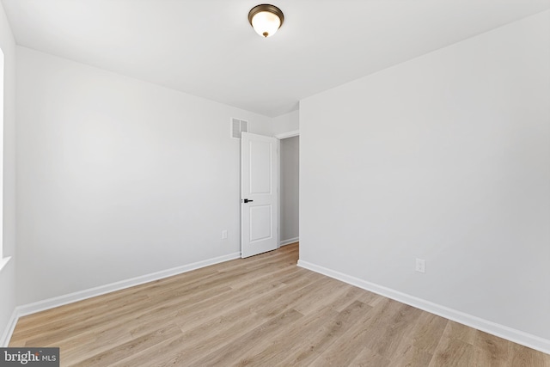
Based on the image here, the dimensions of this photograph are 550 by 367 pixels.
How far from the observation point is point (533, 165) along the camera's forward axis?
1715 mm

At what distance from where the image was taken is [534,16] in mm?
1726

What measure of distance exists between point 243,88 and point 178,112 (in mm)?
973

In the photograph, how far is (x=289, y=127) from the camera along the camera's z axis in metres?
4.07

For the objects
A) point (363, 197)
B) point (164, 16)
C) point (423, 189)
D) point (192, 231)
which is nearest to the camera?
point (164, 16)

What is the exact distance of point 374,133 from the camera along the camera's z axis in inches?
103

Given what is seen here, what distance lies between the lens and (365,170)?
2703 mm

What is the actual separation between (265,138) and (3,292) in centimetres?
339

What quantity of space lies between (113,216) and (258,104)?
250 cm

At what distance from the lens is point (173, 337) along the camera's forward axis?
182cm

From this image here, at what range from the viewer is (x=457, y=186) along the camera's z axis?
2053 millimetres

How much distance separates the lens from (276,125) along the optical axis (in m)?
4.30

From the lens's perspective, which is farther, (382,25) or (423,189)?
(423,189)

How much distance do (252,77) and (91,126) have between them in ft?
6.12

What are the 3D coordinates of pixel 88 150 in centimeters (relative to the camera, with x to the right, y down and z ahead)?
(-202, -35, 246)

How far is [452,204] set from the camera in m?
2.08

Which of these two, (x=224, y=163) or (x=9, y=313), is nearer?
(x=9, y=313)

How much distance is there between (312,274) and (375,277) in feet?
2.67

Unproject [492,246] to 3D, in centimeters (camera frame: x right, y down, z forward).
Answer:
(181, 52, 188)

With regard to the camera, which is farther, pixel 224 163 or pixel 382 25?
pixel 224 163

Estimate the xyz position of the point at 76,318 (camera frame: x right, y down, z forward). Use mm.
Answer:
(-1823, 1236, 2084)

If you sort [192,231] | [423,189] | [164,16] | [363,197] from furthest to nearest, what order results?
[192,231] > [363,197] > [423,189] > [164,16]

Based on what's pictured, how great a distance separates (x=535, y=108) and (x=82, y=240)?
14.0ft
